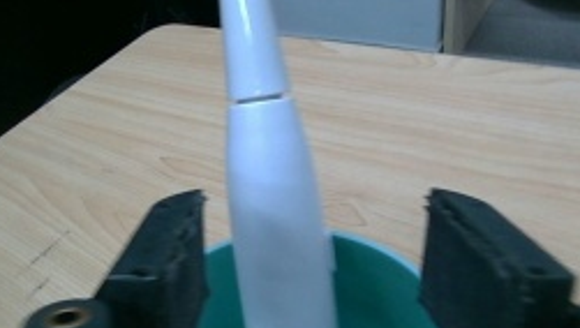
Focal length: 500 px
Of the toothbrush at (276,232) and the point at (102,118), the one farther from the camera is the point at (102,118).
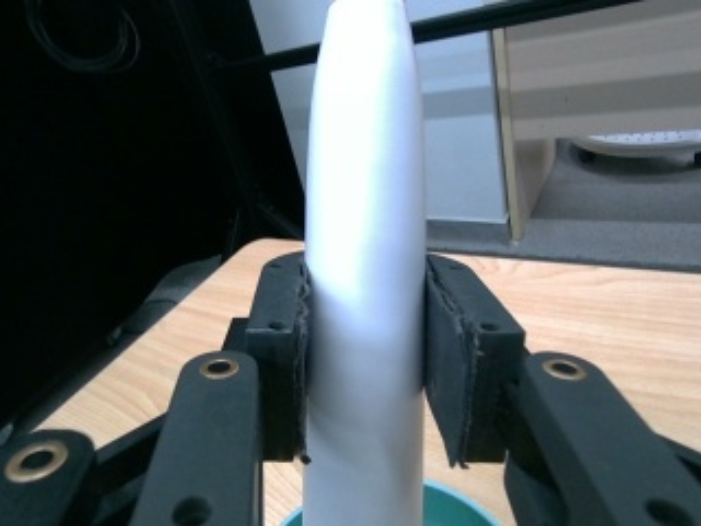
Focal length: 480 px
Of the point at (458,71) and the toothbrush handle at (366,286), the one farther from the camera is the point at (458,71).
